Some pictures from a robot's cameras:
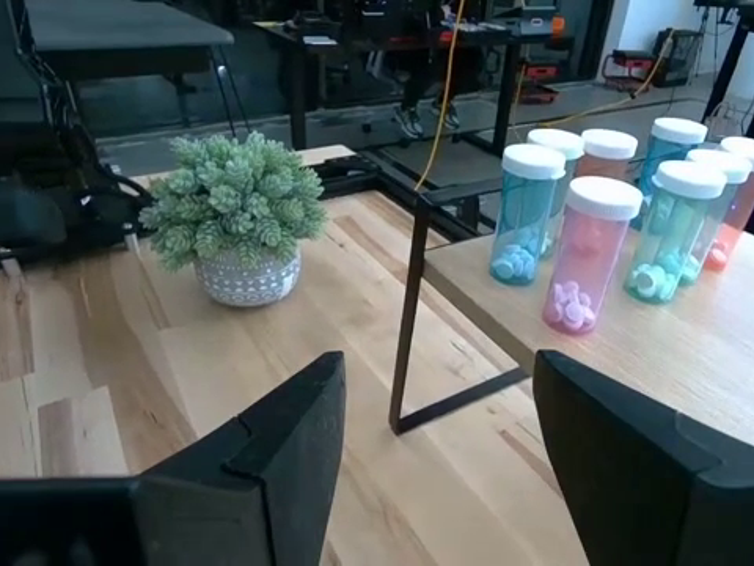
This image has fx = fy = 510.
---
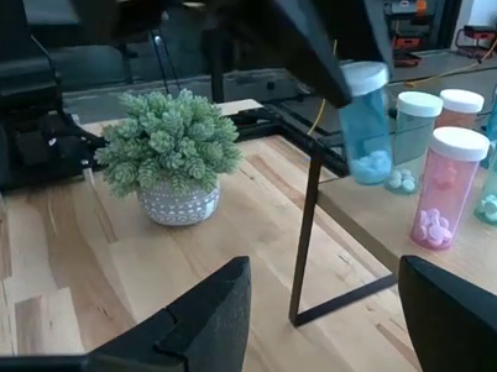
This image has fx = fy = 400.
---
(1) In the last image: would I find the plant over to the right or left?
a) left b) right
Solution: a
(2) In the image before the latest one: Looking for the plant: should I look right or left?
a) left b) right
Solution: a
